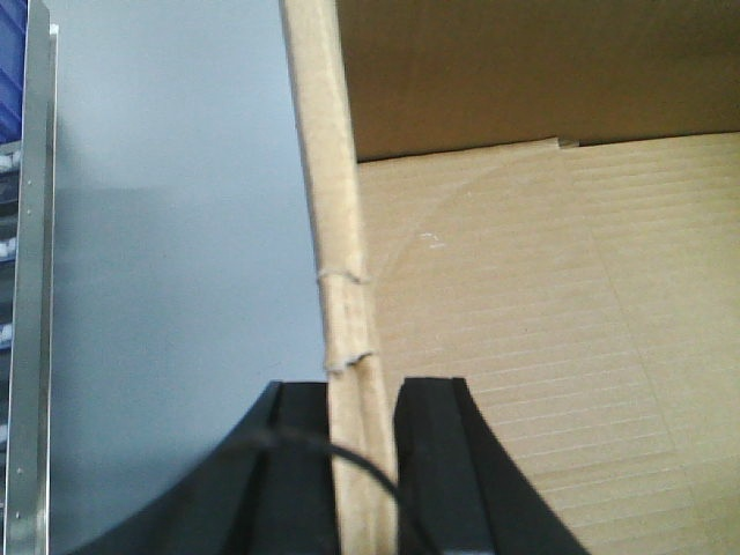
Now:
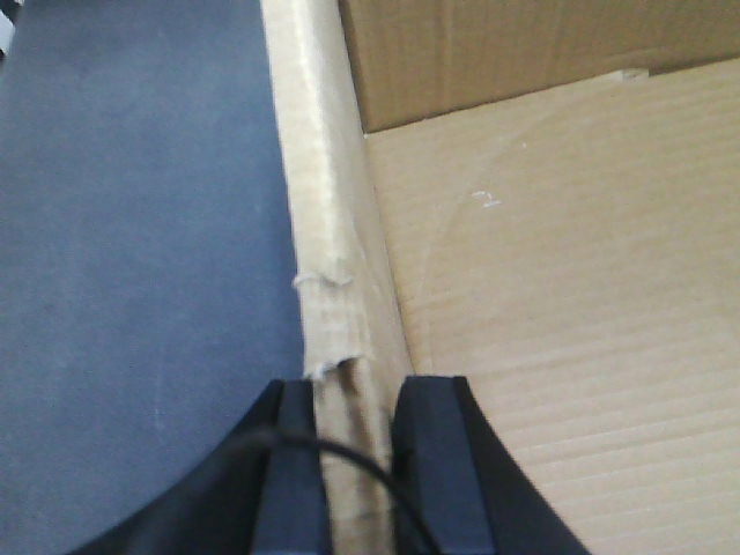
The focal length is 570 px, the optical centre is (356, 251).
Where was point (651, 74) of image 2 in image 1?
[581, 144]
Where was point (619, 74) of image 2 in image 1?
[554, 141]
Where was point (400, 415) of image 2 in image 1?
on the gripper
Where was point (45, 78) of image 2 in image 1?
out of view
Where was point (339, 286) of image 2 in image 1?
moved
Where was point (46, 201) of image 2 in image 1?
out of view
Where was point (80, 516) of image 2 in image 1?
out of view
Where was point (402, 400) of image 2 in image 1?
on the gripper
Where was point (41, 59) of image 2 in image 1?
out of view
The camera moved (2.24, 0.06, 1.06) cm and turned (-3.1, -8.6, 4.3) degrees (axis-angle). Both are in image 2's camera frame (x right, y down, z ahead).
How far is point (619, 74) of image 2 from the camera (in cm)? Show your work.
Match in image 1: (554, 141)
Lens distortion: small
Corrected for the turn = (554, 141) rotated by (3.1, 8.6, -4.3) degrees = (648, 81)
Shift in x = 648 - 619 = 29 px
Pixels from centre = 648 - 356 = 292 px
Depth = (focal length × move right - pixels from centre × move ahead) / shift = (570 × 2.24 - 292 × 1.06) / 29 = (1276.8 - 309.52) / 29 = 967.28 / 29 = 33.4 cm
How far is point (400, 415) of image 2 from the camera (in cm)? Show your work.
Match in image 1: it moves with the camera, so can't triangulate
Depth ≈ 9.7 cm
